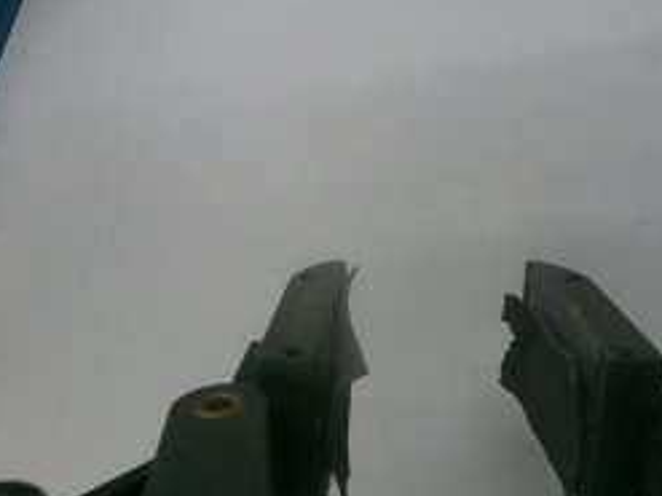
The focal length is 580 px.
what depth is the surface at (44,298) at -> About 22.0 cm
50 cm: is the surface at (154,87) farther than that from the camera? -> No
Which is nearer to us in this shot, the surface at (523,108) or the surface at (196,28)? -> The surface at (523,108)
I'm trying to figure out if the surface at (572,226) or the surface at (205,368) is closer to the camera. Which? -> The surface at (572,226)
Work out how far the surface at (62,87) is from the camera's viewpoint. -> About 26.9 cm
